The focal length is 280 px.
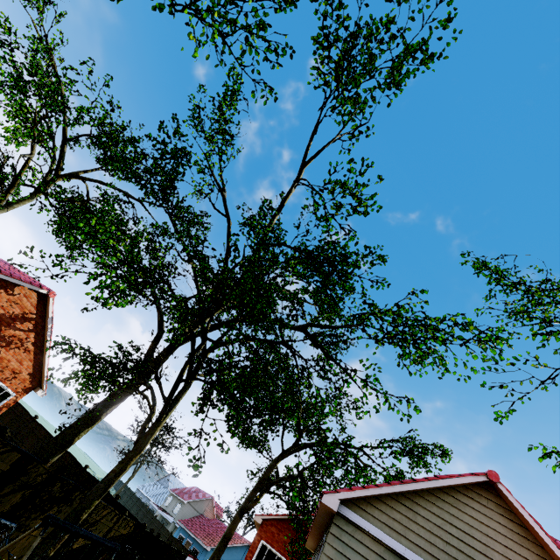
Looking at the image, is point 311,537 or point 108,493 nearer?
point 311,537

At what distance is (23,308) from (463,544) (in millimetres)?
20514

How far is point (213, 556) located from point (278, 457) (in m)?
6.76

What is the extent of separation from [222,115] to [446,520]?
74.8 ft

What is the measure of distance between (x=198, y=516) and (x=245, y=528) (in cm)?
901

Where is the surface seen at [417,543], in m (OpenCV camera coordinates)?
(3.94, 7.54, 8.01)

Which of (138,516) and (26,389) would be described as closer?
(26,389)

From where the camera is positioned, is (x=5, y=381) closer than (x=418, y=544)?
No

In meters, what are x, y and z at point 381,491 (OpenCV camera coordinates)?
(3.18, 6.59, 8.73)

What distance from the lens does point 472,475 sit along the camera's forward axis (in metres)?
9.05

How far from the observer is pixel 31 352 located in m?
15.5

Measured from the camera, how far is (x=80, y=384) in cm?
970

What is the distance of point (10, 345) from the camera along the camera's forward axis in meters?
14.5

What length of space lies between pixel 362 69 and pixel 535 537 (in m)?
18.9

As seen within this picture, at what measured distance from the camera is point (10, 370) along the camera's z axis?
1487 cm

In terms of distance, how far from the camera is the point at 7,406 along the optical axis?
15336 millimetres

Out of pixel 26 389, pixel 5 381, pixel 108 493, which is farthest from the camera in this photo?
pixel 108 493

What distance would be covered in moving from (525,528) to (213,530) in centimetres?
4557

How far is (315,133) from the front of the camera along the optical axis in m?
15.2

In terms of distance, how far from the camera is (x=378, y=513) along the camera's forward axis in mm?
8539

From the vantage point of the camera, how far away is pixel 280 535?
20172 mm

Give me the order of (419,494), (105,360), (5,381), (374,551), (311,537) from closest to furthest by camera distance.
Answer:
1. (374,551)
2. (419,494)
3. (105,360)
4. (311,537)
5. (5,381)

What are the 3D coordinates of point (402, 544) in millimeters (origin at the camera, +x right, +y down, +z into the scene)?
(3511, 7559, 7996)
